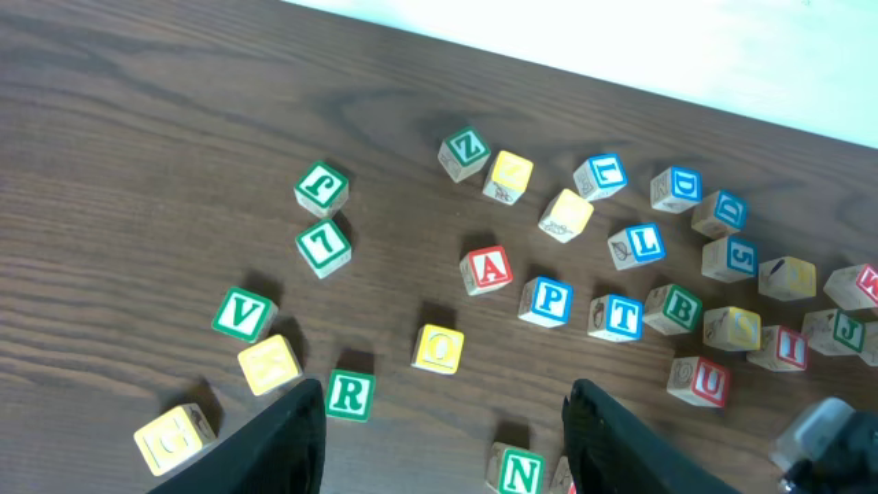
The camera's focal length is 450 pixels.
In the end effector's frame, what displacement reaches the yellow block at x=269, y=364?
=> 4.5 inches left, 4.9 inches down, 6.2 inches forward
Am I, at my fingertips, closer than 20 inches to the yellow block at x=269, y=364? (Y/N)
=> Y
